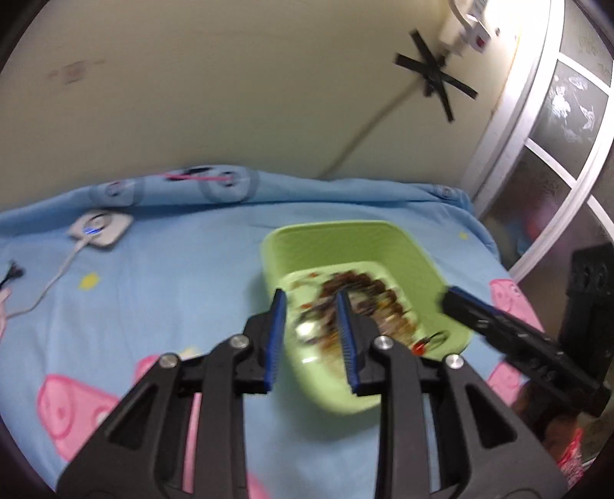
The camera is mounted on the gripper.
Estimate how far from the lens the green tray at (x=338, y=246) is. Use centimetres.
Approximately 26.1 cm.
What is the depth value of the point at (x=364, y=76) in centimetres?
Approximately 25.7 cm.
The point at (x=299, y=190) — depth in centimetres?
Approximately 31.0 cm.
In this picture, how far from the camera is the point at (x=113, y=202) in centimetres?
Approximately 22.4 cm.
